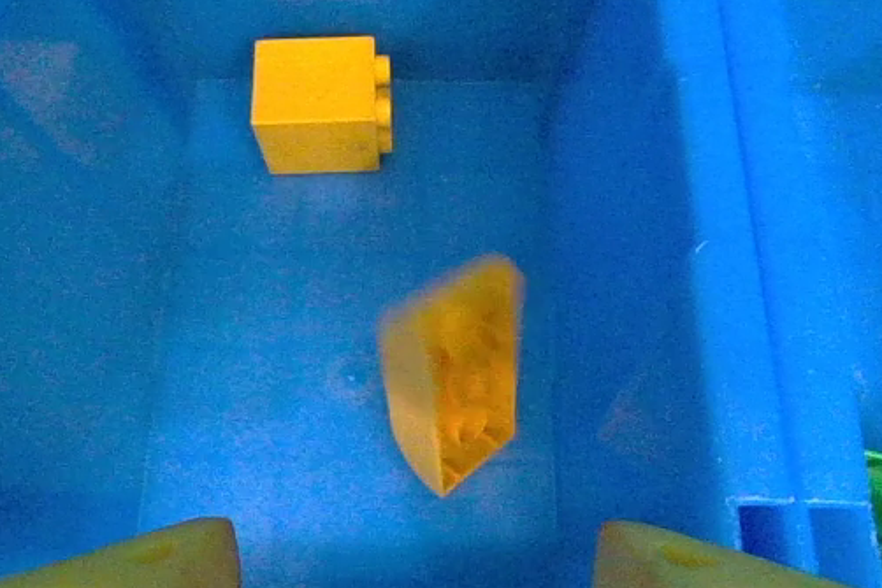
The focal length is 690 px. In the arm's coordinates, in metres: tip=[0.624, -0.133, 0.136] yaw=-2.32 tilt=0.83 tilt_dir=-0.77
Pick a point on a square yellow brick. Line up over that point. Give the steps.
Square yellow brick: pixel (318, 100)
Where the gripper would land: (408, 559)
Offset right in the image ≈ -0.028 m
Offset up in the image ≈ 0.133 m
Image right, in the arm's axes = (cos(yaw), sin(yaw)) = (cos(-2.32), sin(-2.32)) = (-0.681, -0.732)
Image up, in the arm's axes = (-sin(yaw), cos(yaw)) = (0.732, -0.681)
Move = offset right * image right + offset up * image up = -0.028 * (-0.681, -0.732) + 0.133 * (0.732, -0.681) = (0.116, -0.070) m
Goal = tip + move = (0.624, -0.133) + (0.116, -0.070) = (0.740, -0.203) m
Distance to move = sqrt(0.116^2 + (-0.070)^2) = 0.135 m
Lined up before moving (within 0.02 m)? 0.135 >= 0.02, so no
